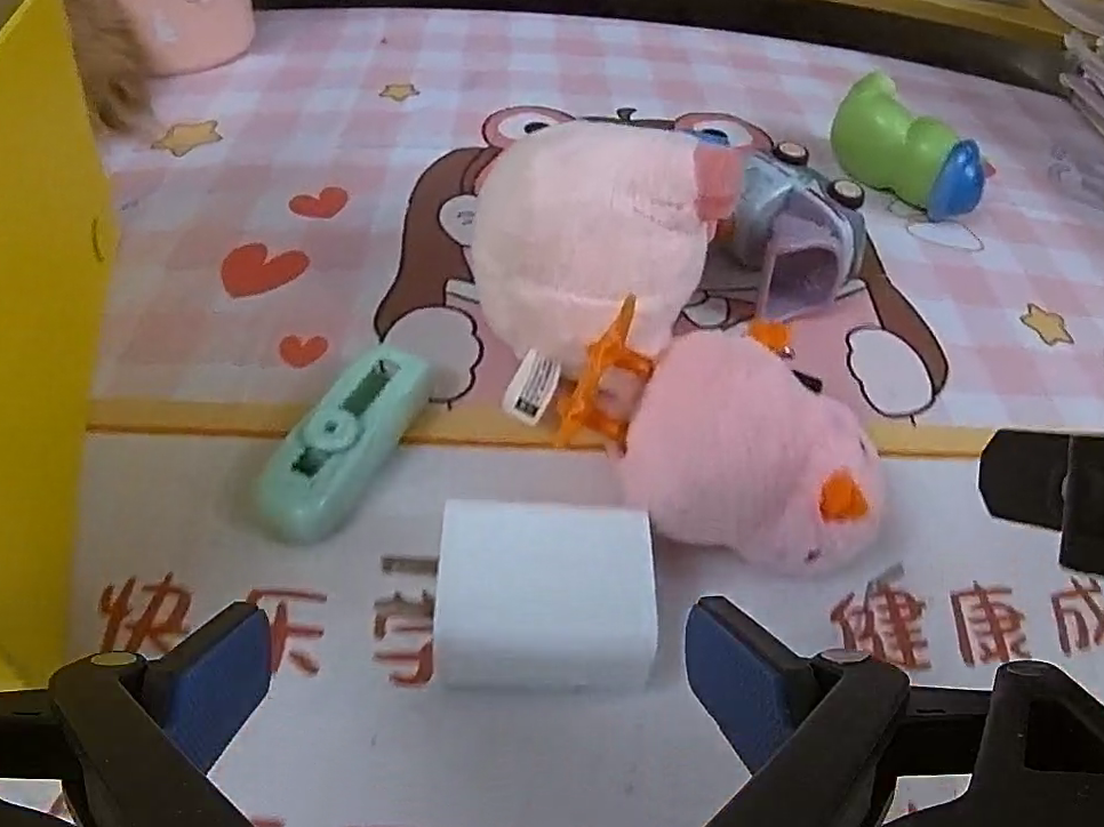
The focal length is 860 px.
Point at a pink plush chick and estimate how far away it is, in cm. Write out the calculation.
Position in the image: (736, 458)
Edge pixels: (733, 549), (788, 363)
Span in the image = √((788 − 733)² + (549 − 363)²) = 194 px
True span ≈ 4.9 cm
Distance = focal length × true span / span in the image = 860 × 4.9 / 194 = 21.7 cm
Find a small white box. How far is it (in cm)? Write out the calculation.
Position in the image: (545, 592)
Edge pixels: (436, 593), (655, 599)
Span in the image = √((655 − 436)² + (599 − 593)²) = 219 px
True span ≈ 5.0 cm
Distance = focal length × true span / span in the image = 860 × 5.0 / 219 = 19.6 cm
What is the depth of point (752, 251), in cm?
28.5
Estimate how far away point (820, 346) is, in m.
0.29
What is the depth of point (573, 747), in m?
0.19
